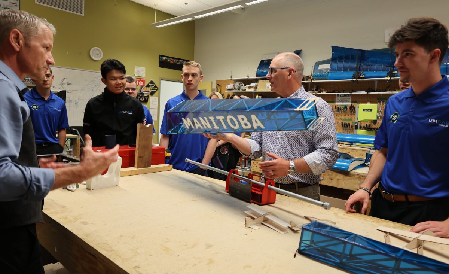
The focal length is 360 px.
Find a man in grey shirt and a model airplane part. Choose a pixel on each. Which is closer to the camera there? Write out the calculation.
Man in grey shirt: pixel (292, 145), depth ≈ 211.9 cm
Model airplane part: pixel (243, 115), depth ≈ 167.4 cm
Compare the depths: 167.4 < 211.9
Closer: model airplane part
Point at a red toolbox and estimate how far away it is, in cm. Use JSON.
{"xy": [131, 155], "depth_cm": 245.1}
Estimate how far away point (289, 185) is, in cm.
214.2
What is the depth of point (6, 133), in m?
1.23
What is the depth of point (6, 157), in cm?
122.6
